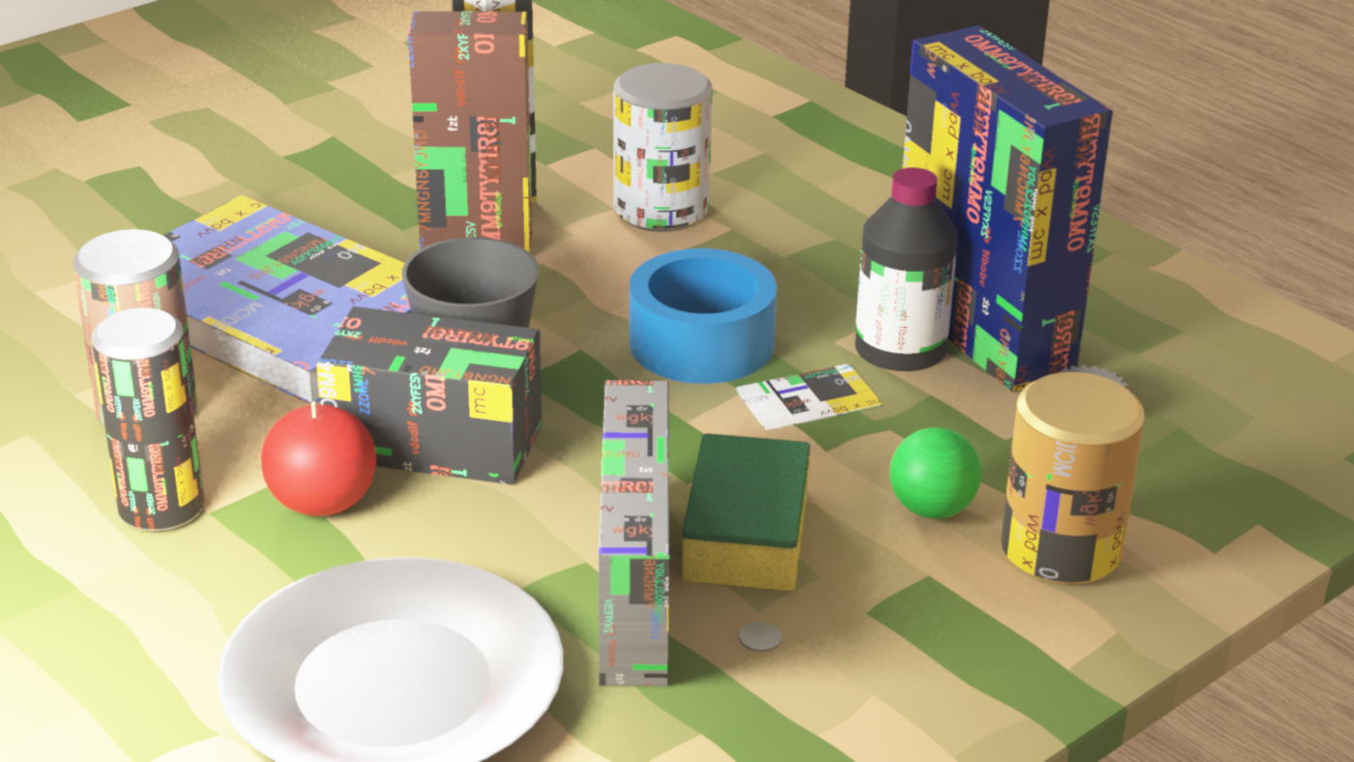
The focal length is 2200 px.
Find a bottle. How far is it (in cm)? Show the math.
Pixel: (906, 277)
Edge pixels: (899, 371), (915, 167)
Apparent size = √((915 - 899)² + (371 - 167)²) = 205 px
True size ≈ 14.3 cm
Distance from the camera = focal length × true size / apparent size = 2200 × 14.3 / 205 = 153.5 cm
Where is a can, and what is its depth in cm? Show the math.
Pixel: (662, 146)
Edge pixels: (662, 63), (662, 231)
Apparent size = 231 - 63 = 168 px
True size ≈ 12.7 cm
Distance from the camera = focal length × true size / apparent size = 2200 × 12.7 / 168 = 166.3 cm
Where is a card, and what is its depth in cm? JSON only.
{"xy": [808, 396], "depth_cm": 149.2}
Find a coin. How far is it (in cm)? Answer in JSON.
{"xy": [760, 636], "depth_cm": 127.9}
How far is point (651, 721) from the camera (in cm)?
122.0
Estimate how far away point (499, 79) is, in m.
1.56
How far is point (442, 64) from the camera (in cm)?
155.3
